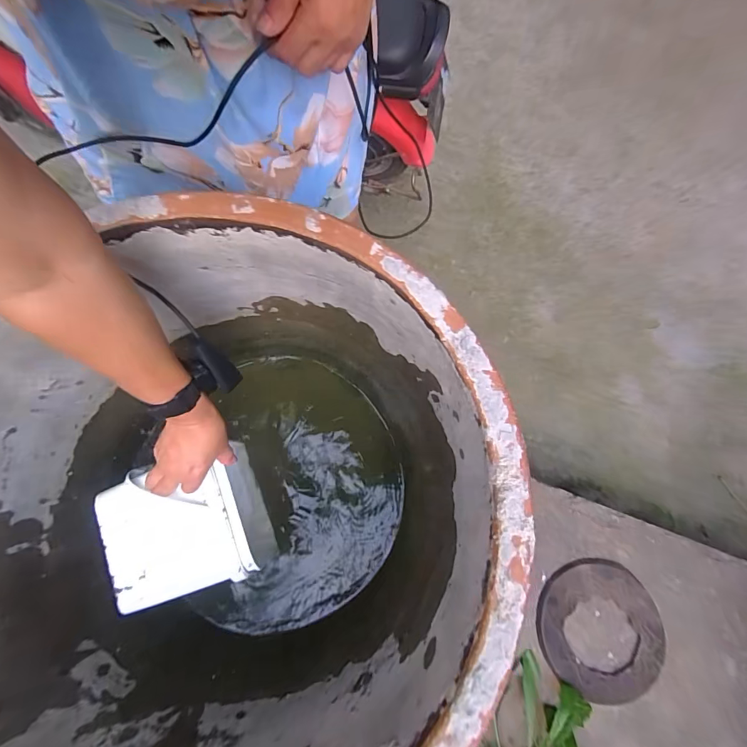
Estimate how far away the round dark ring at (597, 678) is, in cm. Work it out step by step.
Opposite edges: (597, 557), (597, 704)
True span ≈ 26.7 cm
Apparent span = 704 - 557 = 147 px
Focal length ≈ 390 px
Distance from the camera = focal length × true span / apparent span = 390 × 26.7 / 147 = 70.8 cm
